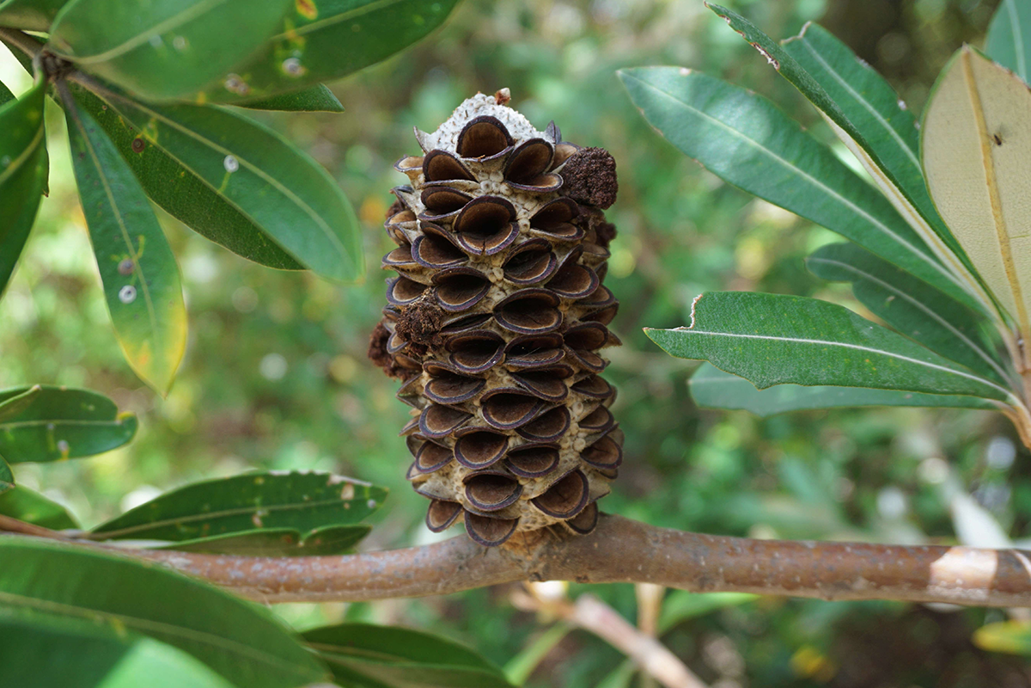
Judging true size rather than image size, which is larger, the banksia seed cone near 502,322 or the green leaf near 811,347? the banksia seed cone
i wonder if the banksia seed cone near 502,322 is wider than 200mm no
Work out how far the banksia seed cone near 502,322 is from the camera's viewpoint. about 231mm
